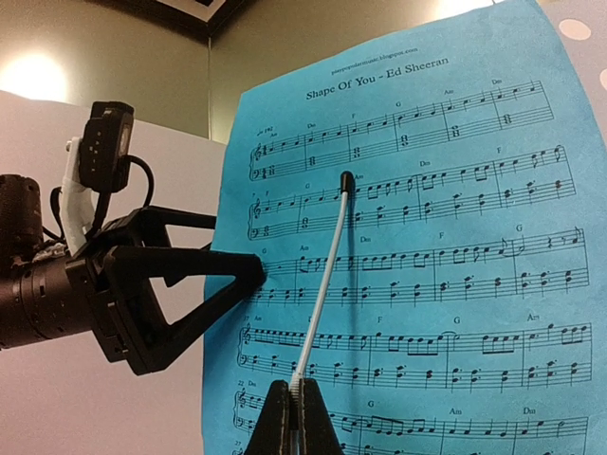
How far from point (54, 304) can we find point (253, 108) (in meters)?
0.189

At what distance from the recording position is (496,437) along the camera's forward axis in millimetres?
91

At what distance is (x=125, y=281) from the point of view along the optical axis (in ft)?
0.458

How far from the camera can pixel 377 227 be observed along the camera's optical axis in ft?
0.490

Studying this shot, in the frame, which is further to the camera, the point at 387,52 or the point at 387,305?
the point at 387,52

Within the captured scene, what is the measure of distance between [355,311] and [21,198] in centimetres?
23.2

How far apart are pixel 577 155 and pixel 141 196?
586 mm

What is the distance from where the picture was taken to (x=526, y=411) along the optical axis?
8.8 centimetres

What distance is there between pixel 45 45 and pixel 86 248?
1181 mm

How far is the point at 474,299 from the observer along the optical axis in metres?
0.115

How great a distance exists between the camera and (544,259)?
10.2 centimetres

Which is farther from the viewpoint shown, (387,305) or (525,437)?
(387,305)

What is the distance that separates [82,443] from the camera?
340 mm

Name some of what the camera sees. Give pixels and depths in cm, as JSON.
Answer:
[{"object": "sheet", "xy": [446, 237], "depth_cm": 13.0}]

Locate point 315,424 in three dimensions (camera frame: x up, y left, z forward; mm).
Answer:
(-46, -4, 67)

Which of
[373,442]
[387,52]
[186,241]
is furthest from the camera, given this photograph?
[186,241]

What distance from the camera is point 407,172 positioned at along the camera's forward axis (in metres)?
0.148

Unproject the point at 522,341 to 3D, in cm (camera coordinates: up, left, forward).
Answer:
(-4.3, -8.6, 9.9)
